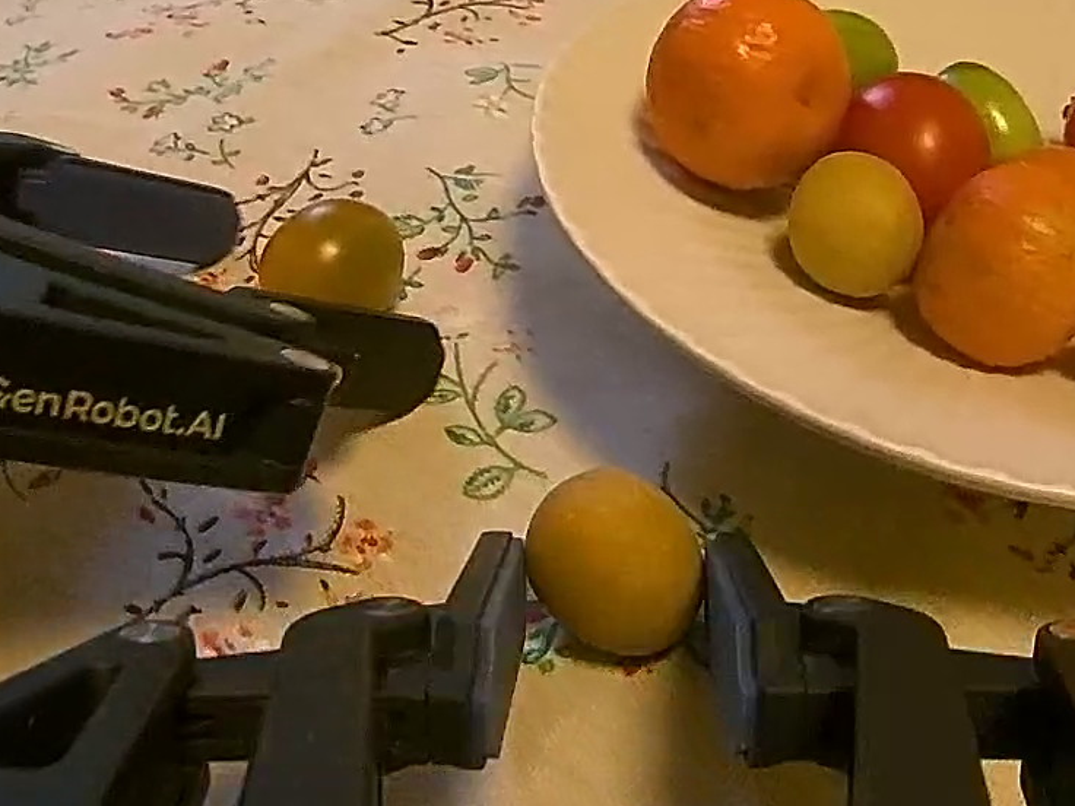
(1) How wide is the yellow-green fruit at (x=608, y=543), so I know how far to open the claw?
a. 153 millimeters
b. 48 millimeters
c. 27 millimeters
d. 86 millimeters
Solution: c
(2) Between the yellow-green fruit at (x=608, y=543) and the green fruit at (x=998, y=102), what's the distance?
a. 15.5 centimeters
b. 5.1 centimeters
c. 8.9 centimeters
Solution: a
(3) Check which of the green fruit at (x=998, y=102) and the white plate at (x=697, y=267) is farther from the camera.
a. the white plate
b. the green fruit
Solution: b
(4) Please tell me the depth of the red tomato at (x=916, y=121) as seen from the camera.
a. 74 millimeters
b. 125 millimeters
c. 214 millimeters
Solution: c
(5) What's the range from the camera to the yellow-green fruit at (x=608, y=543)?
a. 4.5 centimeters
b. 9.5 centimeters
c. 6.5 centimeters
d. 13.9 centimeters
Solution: d
